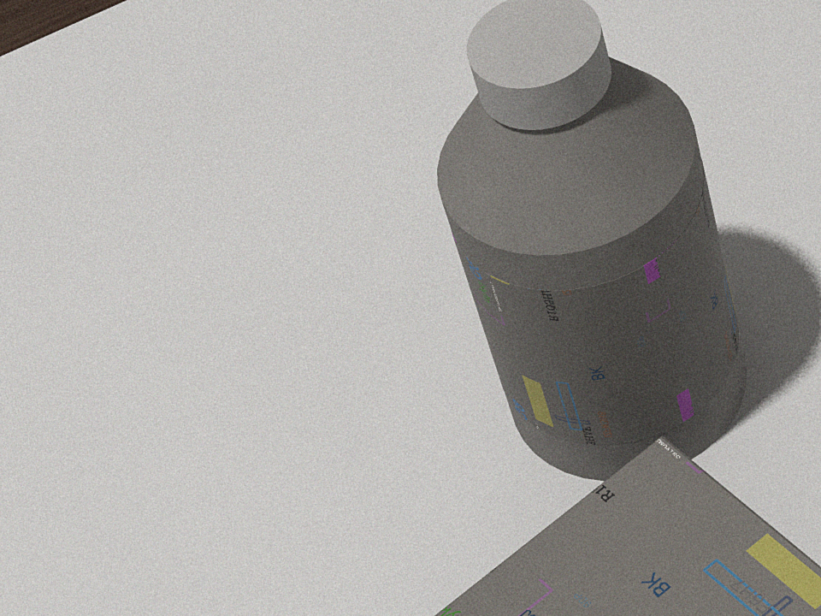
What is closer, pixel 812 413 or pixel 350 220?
pixel 812 413

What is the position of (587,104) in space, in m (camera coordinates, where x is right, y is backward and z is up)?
(0.039, -0.587, 0.044)

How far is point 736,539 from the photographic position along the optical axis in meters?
0.606

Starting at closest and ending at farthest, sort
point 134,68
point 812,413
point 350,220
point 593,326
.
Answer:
point 593,326 → point 812,413 → point 350,220 → point 134,68

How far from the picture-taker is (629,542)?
24.10 inches

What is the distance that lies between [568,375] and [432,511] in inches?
2.35

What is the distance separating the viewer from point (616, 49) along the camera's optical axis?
75.7 cm

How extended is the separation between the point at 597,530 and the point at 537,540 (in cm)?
1.4

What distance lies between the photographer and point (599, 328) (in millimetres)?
615

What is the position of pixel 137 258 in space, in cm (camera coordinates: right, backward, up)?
(-7.6, -74.7, 1.4)

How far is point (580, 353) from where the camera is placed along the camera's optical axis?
62.3 centimetres

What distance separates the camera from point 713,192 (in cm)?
71.4

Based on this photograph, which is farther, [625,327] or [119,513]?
[119,513]

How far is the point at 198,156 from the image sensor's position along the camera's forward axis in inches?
30.25

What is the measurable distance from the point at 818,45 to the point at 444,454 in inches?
6.41

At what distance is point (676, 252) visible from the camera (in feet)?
2.000

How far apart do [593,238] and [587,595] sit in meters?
0.081

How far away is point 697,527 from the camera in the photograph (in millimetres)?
611

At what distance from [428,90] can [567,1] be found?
0.568ft

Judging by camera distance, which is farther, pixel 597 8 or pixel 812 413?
pixel 597 8

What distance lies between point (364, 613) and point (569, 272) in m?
0.107

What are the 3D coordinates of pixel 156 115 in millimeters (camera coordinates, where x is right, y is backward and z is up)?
(-74, -783, 56)

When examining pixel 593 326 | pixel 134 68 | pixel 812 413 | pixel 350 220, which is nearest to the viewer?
pixel 593 326
